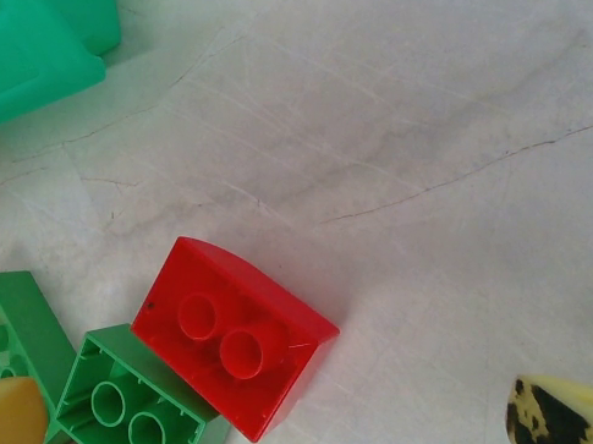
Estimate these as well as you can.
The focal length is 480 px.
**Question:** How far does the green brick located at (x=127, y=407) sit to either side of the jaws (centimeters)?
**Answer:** left: 4.2cm

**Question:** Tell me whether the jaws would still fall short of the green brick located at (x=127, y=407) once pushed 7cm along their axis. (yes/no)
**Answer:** no

